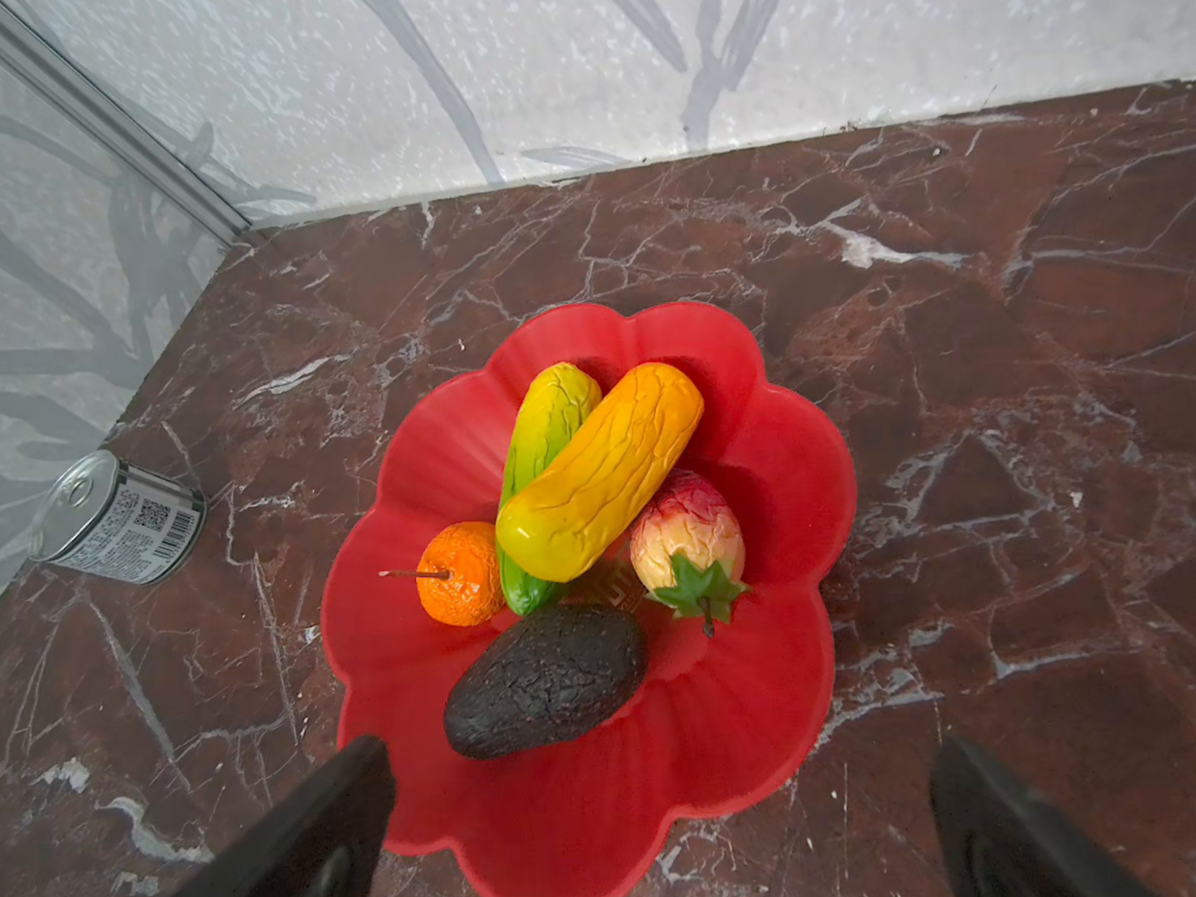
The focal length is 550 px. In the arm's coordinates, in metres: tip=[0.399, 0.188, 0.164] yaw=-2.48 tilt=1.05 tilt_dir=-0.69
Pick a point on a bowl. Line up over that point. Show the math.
Bowl: at (554, 820)
Going straight down, the gripper lands at: (762, 776)
Gap right in the picture ~ -0.088 m
Gap up in the picture ~ -0.012 m
Picture right, in the arm's axes = (cos(yaw), sin(yaw)) = (cos(-2.48), sin(-2.48)) = (-0.789, -0.614)
Picture up, in the arm's axes = (-sin(yaw), cos(yaw)) = (0.614, -0.789)
Move = gap right * picture right + gap up * picture up = -0.088 * (-0.789, -0.614) + (-0.012) * (0.614, -0.789) = (0.062, 0.064) m
Target = tip + move = (0.399, 0.188) + (0.062, 0.064) = (0.461, 0.252) m
Length of the move = sqrt(0.062**2 + 0.064**2) = 0.089 m
Lined up to begin with (within 0.02 m)? 0.089 >= 0.02, so no
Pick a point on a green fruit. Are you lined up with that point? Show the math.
Green fruit: at (564, 391)
Going straight down, the gripper lands at: (762, 776)
Gap right in the picture ~ -0.081 m
Gap up in the picture ~ 0.161 m
Picture right, in the arm's axes = (cos(yaw), sin(yaw)) = (cos(-2.48), sin(-2.48)) = (-0.789, -0.614)
Picture up, in the arm's axes = (-sin(yaw), cos(yaw)) = (0.614, -0.789)
Move = gap right * picture right + gap up * picture up = -0.081 * (-0.789, -0.614) + 0.161 * (0.614, -0.789) = (0.163, -0.077) m
Target = tip + move = (0.399, 0.188) + (0.163, -0.077) = (0.562, 0.111) m
Length of the move = sqrt(0.163**2 + (-0.077)**2) = 0.180 m
Lined up (within 0.02 m)? 0.180 >= 0.02, so no
